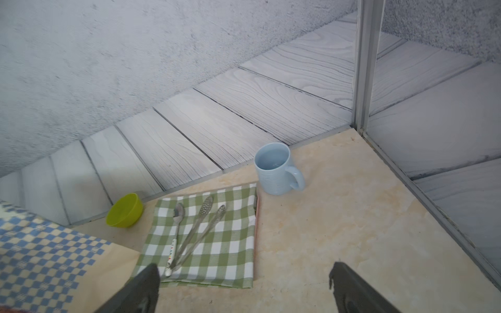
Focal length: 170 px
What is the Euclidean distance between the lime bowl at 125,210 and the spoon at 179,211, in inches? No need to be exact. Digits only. 9
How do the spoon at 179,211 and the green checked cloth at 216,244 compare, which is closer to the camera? green checked cloth
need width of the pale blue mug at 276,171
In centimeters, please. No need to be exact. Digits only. 8
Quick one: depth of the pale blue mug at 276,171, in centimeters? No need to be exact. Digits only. 37
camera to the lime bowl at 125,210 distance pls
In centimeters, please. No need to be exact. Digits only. 56
